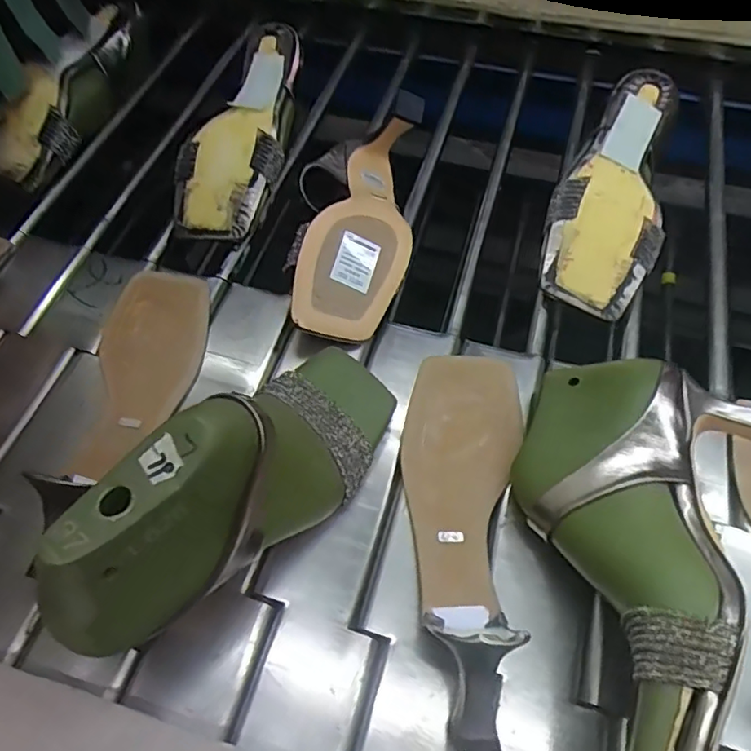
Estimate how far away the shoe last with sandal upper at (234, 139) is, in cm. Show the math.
Opposite edges: (276, 22), (203, 240)
Actual size: about 20.4 cm
Size in the image = sqrt((276 - 203)^2 + (240 - 22)^2) = 230 px
Focal length: about 590 px
Distance = focal length * actual size / size in the image = 590 * 20.4 / 230 = 52.3 cm
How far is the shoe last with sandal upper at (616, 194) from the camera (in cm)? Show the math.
Opposite edges: (665, 73), (572, 306)
Actual size: about 20.7 cm
Size in the image = sqrt((665 - 572)^2 + (306 - 73)^2) = 251 px
Distance = focal length * actual size / size in the image = 590 * 20.7 / 251 = 48.7 cm
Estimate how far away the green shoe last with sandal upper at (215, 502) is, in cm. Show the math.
Opposite edges: (40, 612), (381, 381)
Actual size: about 22.6 cm
Size in the image = sqrt((381 - 40)^2 + (612 - 381)^2) = 412 px
Distance = focal length * actual size / size in the image = 590 * 22.6 / 412 = 32.4 cm
